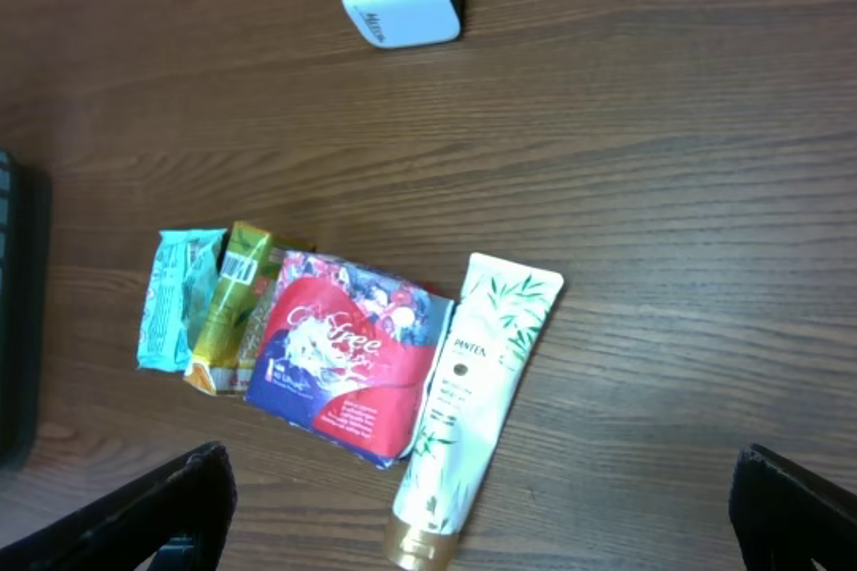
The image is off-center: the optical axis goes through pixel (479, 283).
> Compute the offset of the teal packet from the fingertips (where they meet when closed) in the camera frame, x right, y down, z forward, in mm.
(-256, -42, 353)
